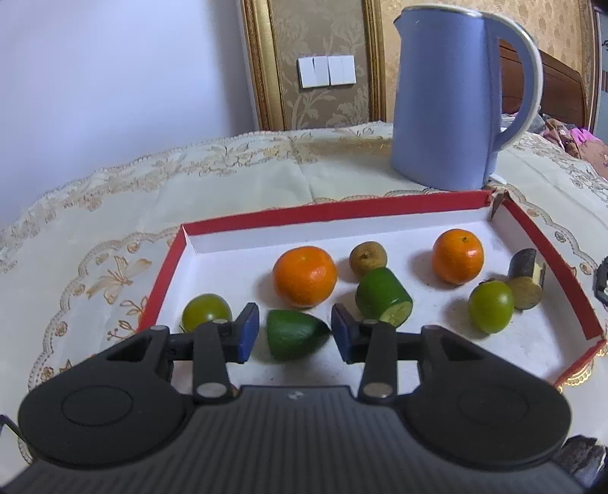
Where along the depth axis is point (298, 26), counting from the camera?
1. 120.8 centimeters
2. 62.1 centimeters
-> 2.
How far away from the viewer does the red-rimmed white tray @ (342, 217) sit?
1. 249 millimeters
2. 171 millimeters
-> 1.
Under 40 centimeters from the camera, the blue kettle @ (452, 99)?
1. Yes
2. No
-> 1.
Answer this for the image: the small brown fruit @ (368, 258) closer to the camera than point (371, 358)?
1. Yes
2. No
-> 2.
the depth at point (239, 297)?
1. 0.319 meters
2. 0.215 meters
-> 2.
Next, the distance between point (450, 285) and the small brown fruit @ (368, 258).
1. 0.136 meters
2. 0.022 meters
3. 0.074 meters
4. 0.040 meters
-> 3.
